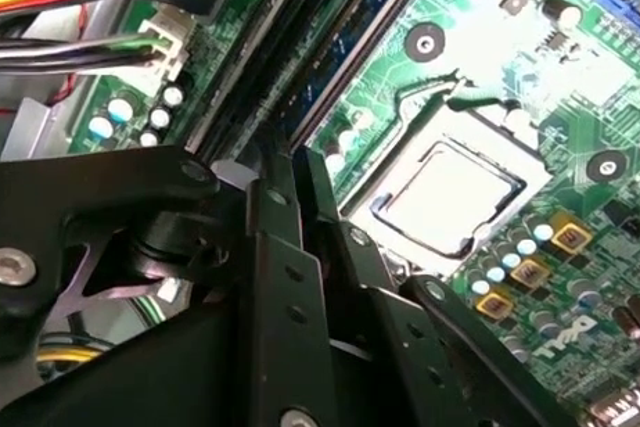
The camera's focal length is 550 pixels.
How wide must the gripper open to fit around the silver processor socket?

6 centimetres.

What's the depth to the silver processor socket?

18 centimetres.

